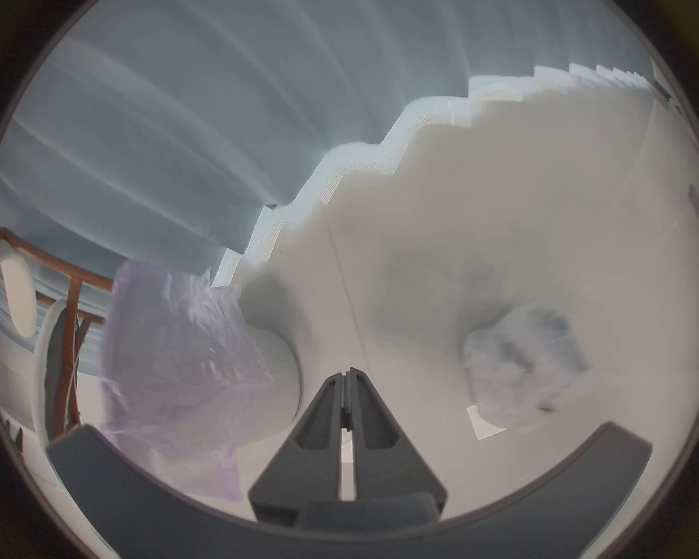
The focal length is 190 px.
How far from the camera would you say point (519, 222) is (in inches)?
6.37

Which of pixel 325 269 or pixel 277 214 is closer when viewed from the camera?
pixel 325 269

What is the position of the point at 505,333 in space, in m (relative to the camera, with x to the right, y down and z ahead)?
(0.126, 0.043, 0.121)

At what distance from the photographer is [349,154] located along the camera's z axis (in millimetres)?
340

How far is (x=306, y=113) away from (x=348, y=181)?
157 millimetres

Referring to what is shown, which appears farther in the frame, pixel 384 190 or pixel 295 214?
pixel 295 214

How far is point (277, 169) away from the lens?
30.4 centimetres

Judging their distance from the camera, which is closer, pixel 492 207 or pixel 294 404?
pixel 492 207

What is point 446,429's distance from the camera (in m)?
0.141

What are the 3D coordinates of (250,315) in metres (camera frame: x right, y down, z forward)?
(-0.203, 0.073, 0.355)

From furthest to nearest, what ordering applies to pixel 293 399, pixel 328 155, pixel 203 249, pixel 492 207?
pixel 203 249, pixel 328 155, pixel 293 399, pixel 492 207

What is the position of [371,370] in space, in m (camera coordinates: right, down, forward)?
(0.026, 0.103, 0.202)

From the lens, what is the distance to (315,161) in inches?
13.84

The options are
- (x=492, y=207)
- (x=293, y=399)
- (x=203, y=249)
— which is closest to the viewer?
(x=492, y=207)

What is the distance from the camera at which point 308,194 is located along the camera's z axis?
0.368 meters

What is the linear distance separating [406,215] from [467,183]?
0.097 m

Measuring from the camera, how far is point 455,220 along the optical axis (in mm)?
204

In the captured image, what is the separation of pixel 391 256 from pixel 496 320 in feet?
0.454

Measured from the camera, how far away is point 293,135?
0.286 meters

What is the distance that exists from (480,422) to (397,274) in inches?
7.18

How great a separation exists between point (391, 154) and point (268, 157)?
21.5 centimetres

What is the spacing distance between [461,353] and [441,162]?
25.8cm

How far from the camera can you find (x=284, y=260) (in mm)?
343
